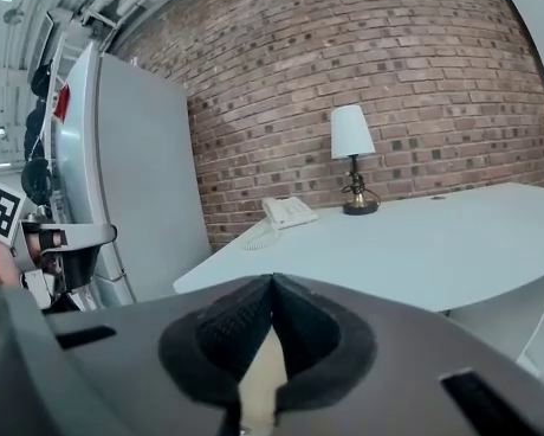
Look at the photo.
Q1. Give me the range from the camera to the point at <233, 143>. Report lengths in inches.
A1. Approximately 32.9in

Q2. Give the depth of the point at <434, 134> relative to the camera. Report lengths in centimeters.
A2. Approximately 53.3cm

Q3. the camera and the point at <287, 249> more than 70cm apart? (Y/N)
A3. N

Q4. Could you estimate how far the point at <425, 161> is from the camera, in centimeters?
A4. Approximately 58.2cm

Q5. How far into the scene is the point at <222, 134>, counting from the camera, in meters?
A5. Approximately 0.841m

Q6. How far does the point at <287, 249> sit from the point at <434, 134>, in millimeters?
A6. Approximately 761mm

